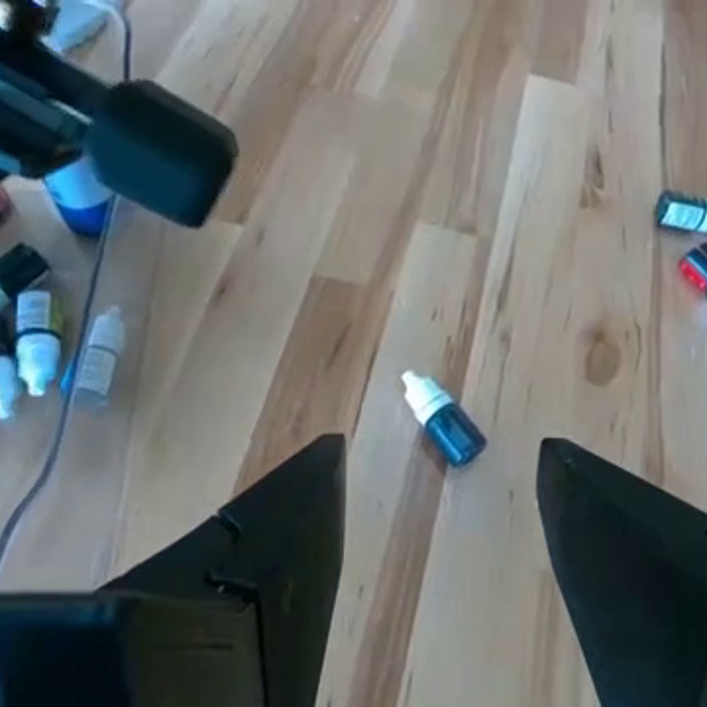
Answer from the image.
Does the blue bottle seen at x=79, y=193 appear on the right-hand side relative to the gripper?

nope

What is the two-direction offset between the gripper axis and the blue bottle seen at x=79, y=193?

It's 159 mm to the left and 27 mm up in the gripper's frame.

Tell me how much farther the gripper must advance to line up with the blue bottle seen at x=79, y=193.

About 209 mm along the axis.

